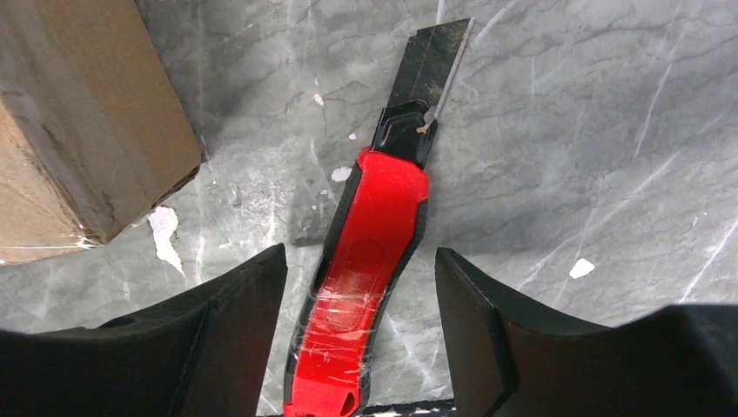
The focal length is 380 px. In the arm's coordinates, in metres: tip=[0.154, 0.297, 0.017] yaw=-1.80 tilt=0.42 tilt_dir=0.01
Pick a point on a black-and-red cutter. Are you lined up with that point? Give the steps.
Black-and-red cutter: at (378, 226)
Where the gripper would land: (361, 254)
Error right in the picture ≈ 0.007 m
Error up in the picture ≈ 0.018 m
Picture right, in the arm's axes = (cos(yaw), sin(yaw)) = (cos(-1.80), sin(-1.80)) = (-0.227, -0.974)
Picture up, in the arm's axes = (-sin(yaw), cos(yaw)) = (0.974, -0.227)
Move = error right · picture right + error up · picture up = 0.007 · (-0.227, -0.974) + 0.018 · (0.974, -0.227) = (0.016, -0.011) m
Target = tip + move = (0.154, 0.297) + (0.016, -0.011) = (0.170, 0.286) m
Distance to move = √(0.016² + (-0.011)²) = 0.019 m
Lined up (within 0.02 m)? 0.019 < 0.02, so yes
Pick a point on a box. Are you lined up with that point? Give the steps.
Box: at (101, 145)
Where the gripper would land: (361, 254)
Error right in the picture ≈ -0.059 m
Error up in the picture ≈ 0.055 m
Picture right, in the arm's axes = (cos(yaw), sin(yaw)) = (cos(-1.80), sin(-1.80)) = (-0.227, -0.974)
Picture up, in the arm's axes = (-sin(yaw), cos(yaw)) = (0.974, -0.227)
Move = error right · picture right + error up · picture up = -0.059 · (-0.227, -0.974) + 0.055 · (0.974, -0.227) = (0.067, 0.045) m
Target = tip + move = (0.154, 0.297) + (0.067, 0.045) = (0.221, 0.342) m
Distance to move = √(0.067² + 0.045²) = 0.081 m
Lined up (within 0.02 m)? 0.081 ≥ 0.02, so no
